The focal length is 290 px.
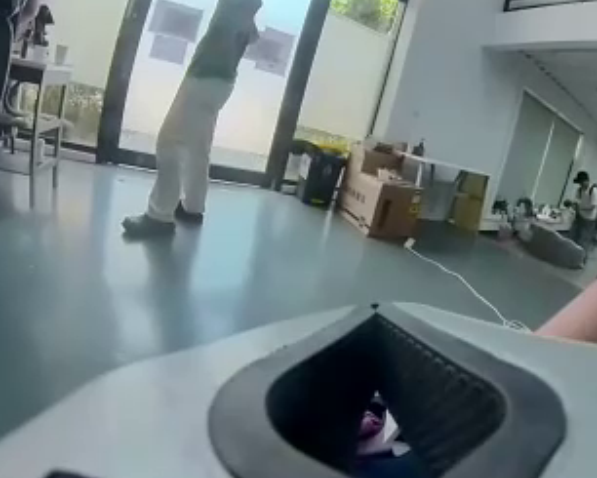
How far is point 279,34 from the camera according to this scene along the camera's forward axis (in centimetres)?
244.1

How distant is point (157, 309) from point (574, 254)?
4.882 m

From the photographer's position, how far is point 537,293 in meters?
1.907

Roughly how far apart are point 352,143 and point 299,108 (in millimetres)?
697

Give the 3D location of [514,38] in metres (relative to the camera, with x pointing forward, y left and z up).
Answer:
(2.281, -2.454, 2.259)

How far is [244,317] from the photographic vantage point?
1289 mm

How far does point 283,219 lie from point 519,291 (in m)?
1.942

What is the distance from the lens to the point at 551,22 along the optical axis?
5.920 ft

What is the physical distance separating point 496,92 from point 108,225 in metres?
4.488

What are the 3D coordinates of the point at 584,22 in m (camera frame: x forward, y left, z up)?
(1.474, -2.724, 1.979)

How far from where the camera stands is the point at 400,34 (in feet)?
8.603

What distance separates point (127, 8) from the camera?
197.4 cm

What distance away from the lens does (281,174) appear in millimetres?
3021

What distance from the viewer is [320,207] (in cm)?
291.7

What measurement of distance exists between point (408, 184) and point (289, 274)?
4.842 feet

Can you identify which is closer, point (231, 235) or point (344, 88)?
point (231, 235)

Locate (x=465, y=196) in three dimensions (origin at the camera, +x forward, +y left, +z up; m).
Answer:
(3.251, -2.044, 0.462)

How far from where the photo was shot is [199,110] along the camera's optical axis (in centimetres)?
157.2

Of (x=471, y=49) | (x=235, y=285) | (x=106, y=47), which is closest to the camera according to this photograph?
(x=235, y=285)

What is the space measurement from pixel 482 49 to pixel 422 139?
5.077 feet

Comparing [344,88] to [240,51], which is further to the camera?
[344,88]

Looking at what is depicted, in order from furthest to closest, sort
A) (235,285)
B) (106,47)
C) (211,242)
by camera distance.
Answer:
(106,47)
(211,242)
(235,285)

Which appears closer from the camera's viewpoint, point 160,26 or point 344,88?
point 160,26
